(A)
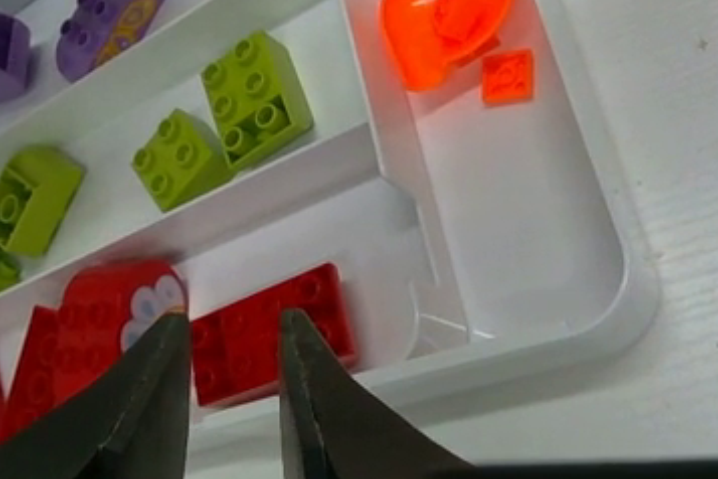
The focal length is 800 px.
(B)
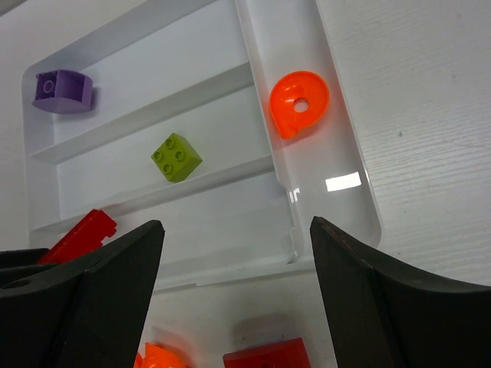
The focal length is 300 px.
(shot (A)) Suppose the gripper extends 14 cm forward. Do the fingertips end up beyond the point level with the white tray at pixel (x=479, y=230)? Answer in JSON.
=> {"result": true}
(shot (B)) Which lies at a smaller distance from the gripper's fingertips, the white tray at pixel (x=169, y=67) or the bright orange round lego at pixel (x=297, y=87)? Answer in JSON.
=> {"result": "bright orange round lego"}
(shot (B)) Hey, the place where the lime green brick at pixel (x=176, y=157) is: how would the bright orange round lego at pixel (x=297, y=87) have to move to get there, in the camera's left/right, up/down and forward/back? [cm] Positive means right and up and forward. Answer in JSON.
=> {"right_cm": -10.1, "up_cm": -5.3, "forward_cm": 2.5}
